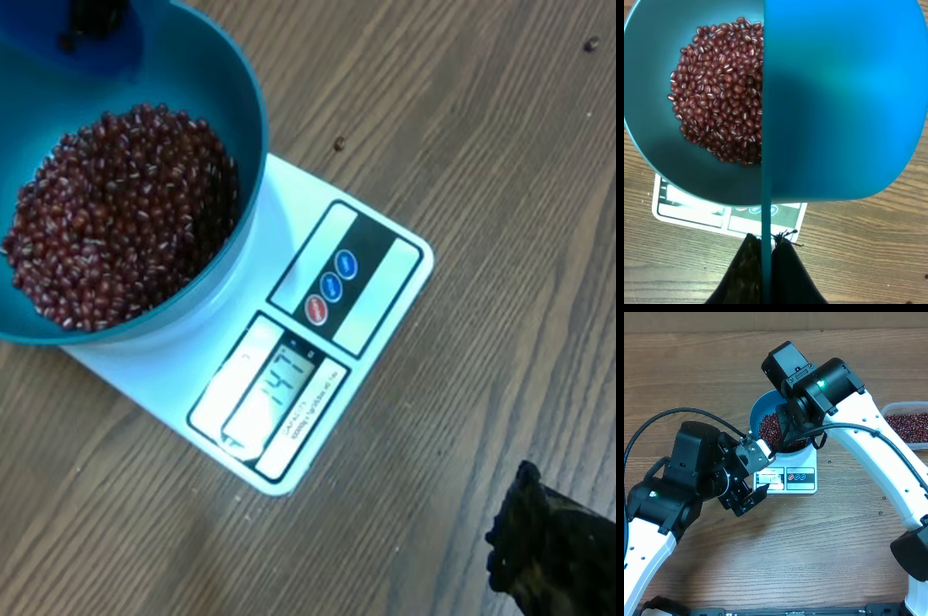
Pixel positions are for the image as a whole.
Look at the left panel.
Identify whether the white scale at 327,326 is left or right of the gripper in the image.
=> Looks like right.
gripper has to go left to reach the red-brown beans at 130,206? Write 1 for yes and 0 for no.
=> 1
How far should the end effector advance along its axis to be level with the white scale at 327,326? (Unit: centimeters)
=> 17.8 centimetres more.
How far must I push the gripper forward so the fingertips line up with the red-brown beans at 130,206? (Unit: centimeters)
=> Around 19.2 centimetres to go.
